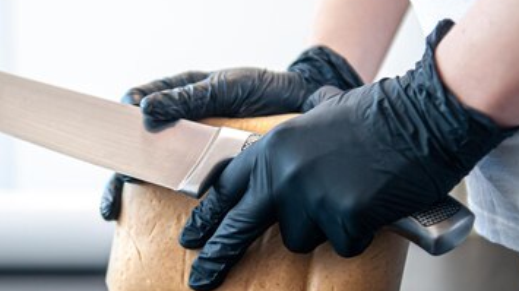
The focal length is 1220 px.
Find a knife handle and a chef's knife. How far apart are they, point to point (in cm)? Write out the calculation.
Knife handle: pixel (413, 227), depth ≈ 59.3 cm
Chef's knife: pixel (117, 133), depth ≈ 63.4 cm
Difference across the image ≈ 15.4 cm
Depth difference = 63.4 - 59.3 = 4.1 cm
Distance = sqrt(difference across the image^2 + depth difference^2) = sqrt(15.4^2 + 4.1^2) = 15.9 cm
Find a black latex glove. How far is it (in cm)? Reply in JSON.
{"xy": [341, 170], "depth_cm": 58.9}
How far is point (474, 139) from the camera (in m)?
0.56
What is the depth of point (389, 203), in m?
0.59
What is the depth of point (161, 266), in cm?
63.4
